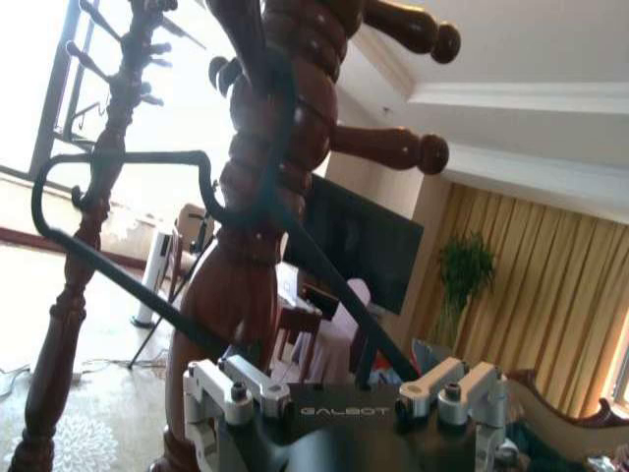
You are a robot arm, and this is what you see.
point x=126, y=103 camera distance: 0.933 meters
